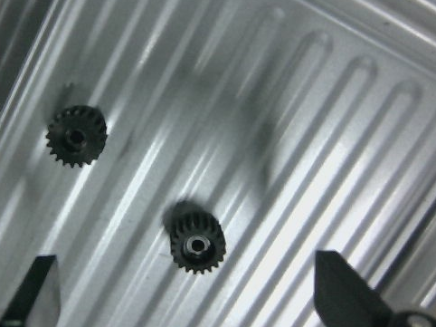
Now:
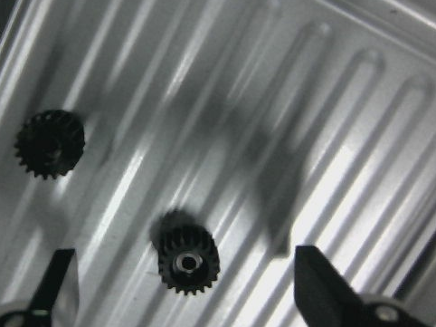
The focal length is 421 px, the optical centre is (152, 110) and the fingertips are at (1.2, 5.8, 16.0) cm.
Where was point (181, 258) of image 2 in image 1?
[191, 241]
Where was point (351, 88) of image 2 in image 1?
[347, 91]
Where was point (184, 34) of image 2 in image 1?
[199, 41]
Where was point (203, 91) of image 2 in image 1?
[215, 92]
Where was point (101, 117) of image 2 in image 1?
[122, 113]
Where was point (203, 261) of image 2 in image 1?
[210, 243]
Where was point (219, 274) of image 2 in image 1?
[225, 256]
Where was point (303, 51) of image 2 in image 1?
[305, 57]
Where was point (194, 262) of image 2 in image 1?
[202, 244]
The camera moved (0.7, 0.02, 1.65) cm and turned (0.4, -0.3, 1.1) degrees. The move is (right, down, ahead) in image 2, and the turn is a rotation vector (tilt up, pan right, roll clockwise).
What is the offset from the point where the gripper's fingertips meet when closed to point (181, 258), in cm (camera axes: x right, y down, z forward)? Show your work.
Match in image 1: (191, 241)
Lens distortion: small
Corrected for the turn = (191, 241) rotated by (-0.4, 0.3, -1.1) degrees = (196, 244)
Shift in x = 196 − 181 = 15 px
Pixels from centre = 196 − 152 = 44 px
Depth = (focal length × move right − pixels from centre × move ahead) / shift = (421 × 0.7 − 44 × 1.65) / 15 = (294.7 − 72.6) / 15 = 222.1 / 15 = 14.8 cm
Right of the camera = (x − centre x) × depth / focal length = (181 − 152) × 14.8 / 421 = 1.0 cm
Down from the camera = (y − centre y) × depth / focal length = (258 − 110) × 14.8 / 421 = 5.2 cm
From the fingertips = (right, down, depth) − fingertips = (1.0, 5.2, 14.8) − (1.2, 5.8, 16.0) = (-0.2, -0.6, -1.2) cm
If I closed now, would that point be between the fingertips? yes
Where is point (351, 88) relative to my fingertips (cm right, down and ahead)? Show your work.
Match in image 1: (347, 91)
Lens distortion: small
Corrected for the turn = (347, 91) rotated by (-0.4, 0.3, -1.1) degrees = (349, 90)
Shift in x = 349 − 351 = -2 px, too small to triangulate
Depth by eye ≈ 14.4 cm
Right of the camera = (x − centre x) × depth / focal length = (351 − 152) × 14.4 / 421 = 6.8 cm
Down from the camera = (y − centre y) × depth / focal length = (88 − 110) × 14.4 / 421 = -0.8 cm
From the fingertips = (right, down, depth) − fingertips = (6.8, -0.8, 14.4) − (1.2, 5.8, 16.0) = (5.6, -6.6, -1.6) cm
If I closed now, would that point be between the fingertips? no
